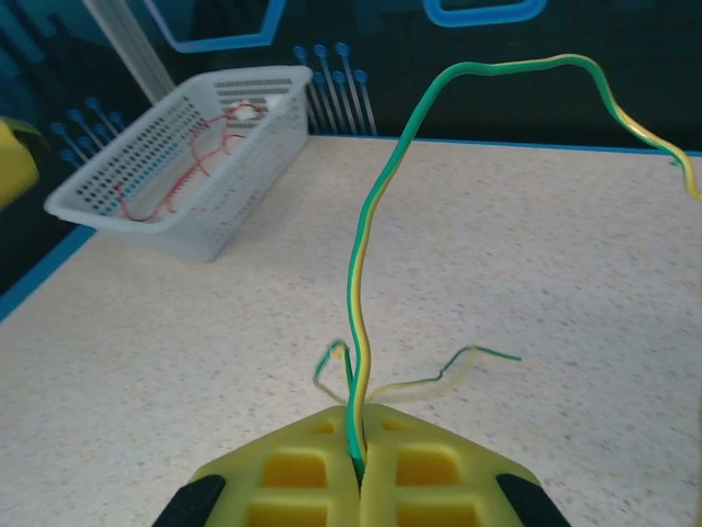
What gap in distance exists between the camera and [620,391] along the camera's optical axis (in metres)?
0.325

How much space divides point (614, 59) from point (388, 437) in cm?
52.0

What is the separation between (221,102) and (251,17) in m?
0.169

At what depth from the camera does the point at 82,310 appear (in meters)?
0.570

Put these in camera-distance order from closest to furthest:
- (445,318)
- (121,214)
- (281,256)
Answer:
(445,318) < (281,256) < (121,214)

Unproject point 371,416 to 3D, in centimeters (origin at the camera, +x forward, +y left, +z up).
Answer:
(8.4, -0.4, -2.9)

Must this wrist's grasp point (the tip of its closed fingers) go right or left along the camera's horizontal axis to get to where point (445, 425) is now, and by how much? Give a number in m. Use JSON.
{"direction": "right", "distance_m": 0.074}

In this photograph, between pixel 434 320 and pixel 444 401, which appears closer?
pixel 444 401

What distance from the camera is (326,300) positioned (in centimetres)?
46.4

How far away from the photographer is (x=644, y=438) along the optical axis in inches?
11.83

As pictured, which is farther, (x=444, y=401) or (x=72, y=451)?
(x=72, y=451)

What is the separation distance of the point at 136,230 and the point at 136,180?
23.9 cm

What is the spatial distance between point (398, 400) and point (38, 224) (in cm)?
66.1

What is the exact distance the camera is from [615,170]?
1.546 feet

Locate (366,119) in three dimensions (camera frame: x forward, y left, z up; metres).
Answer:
(0.654, -0.022, 0.227)

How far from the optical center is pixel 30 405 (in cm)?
48.3

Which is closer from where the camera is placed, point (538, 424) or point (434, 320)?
point (538, 424)

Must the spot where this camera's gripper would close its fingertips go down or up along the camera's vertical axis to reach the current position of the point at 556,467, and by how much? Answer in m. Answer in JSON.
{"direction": "down", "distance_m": 0.108}

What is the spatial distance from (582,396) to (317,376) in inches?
8.87

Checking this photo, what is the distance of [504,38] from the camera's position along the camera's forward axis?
47.9cm

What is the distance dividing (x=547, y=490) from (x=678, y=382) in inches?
5.09

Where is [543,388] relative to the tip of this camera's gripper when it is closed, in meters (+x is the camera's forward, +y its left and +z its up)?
(0.249, -0.152, -0.062)

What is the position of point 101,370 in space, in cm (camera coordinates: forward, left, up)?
(48.8, 28.8, -11.8)

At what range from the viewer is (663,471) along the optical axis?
0.937ft

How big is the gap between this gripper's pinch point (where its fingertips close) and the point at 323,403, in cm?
30.8

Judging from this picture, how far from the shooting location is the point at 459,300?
0.418 meters

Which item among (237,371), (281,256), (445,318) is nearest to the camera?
(445,318)
